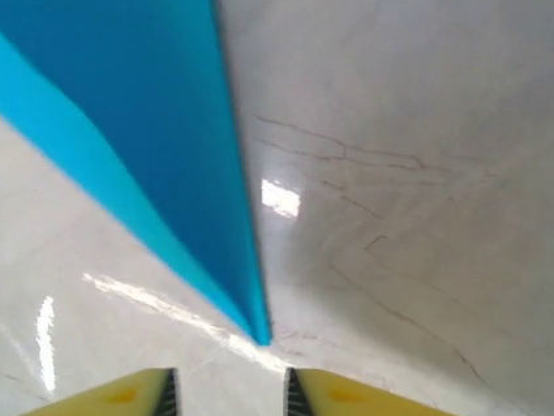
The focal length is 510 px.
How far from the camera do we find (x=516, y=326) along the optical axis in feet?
0.297

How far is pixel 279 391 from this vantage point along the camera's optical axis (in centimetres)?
12.1

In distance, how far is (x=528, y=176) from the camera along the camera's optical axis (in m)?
0.081

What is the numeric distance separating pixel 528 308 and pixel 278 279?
0.150 feet

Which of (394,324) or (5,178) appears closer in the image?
(394,324)

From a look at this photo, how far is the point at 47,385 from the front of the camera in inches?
6.60

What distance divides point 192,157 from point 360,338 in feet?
0.162

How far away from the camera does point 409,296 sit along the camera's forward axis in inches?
3.82

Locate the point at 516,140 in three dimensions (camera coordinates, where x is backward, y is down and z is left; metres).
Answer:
(-0.080, -0.010, -0.035)

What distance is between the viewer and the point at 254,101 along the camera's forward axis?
9.5 cm

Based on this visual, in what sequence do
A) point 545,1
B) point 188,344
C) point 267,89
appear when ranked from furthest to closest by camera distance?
point 188,344 → point 267,89 → point 545,1

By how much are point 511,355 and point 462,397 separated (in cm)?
1.4

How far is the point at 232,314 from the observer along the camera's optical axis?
114 millimetres

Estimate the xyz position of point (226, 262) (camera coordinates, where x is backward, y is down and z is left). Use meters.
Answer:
(-0.108, 0.012, 0.011)

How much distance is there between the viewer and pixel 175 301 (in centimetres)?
12.5

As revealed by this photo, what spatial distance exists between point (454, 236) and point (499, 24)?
0.034 m

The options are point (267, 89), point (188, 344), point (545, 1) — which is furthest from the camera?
point (188, 344)

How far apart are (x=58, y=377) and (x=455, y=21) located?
0.507 ft

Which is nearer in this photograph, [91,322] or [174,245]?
[174,245]

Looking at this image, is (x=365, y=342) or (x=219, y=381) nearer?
(x=365, y=342)

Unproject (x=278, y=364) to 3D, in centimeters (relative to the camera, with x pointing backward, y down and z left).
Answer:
(-11.8, 3.6, 0.0)

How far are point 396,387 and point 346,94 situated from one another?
6.0cm

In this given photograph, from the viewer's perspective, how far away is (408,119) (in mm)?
85
